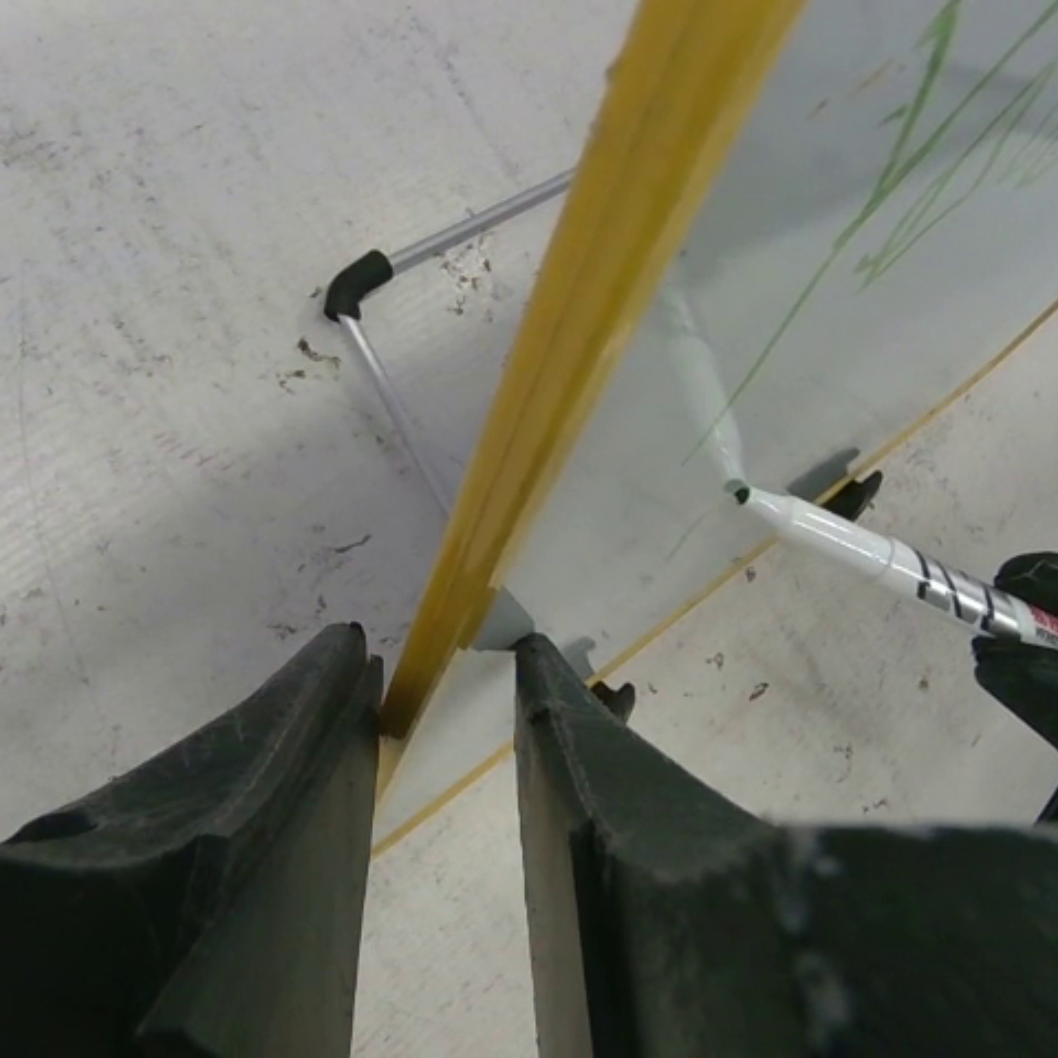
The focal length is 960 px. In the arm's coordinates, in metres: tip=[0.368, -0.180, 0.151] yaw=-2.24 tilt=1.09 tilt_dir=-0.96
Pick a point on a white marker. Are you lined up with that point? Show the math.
White marker: at (818, 530)
Going straight down, the gripper lands at: (224, 654)
Gap right in the image ≈ 0.071 m
Gap up in the image ≈ 0.023 m
Image right, in the arm's axes = (cos(yaw), sin(yaw)) = (cos(-2.24), sin(-2.24)) = (-0.620, -0.784)
Image up, in the arm's axes = (-sin(yaw), cos(yaw)) = (0.784, -0.620)
Move = gap right * image right + gap up * image up = 0.071 * (-0.620, -0.784) + 0.023 * (0.784, -0.620) = (-0.026, -0.070) m
Goal = tip + move = (0.368, -0.180) + (-0.026, -0.070) = (0.342, -0.250) m
Length of the move = sqrt((-0.026)^2 + (-0.070)^2) = 0.075 m
Lined up (within 0.02 m)? 0.075 >= 0.02, so no
